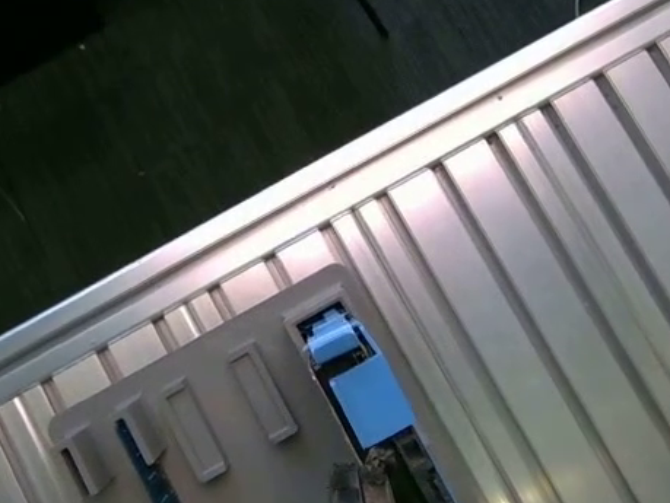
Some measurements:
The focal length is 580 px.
Question: Estimate depth: pixel (470, 390). A rough figure will do.
Answer: 361 mm from the camera.

Question: Estimate depth: pixel (243, 111). A rough figure will do.
Answer: 1116 mm from the camera.

Question: Estimate depth: pixel (63, 465). A rough figure will do.
Answer: 318 mm from the camera.

Question: Estimate depth: pixel (123, 229). A rough figure will do.
Answer: 1118 mm from the camera.

Question: Estimate depth: pixel (638, 57). A rough figure will do.
Answer: 368 mm from the camera.

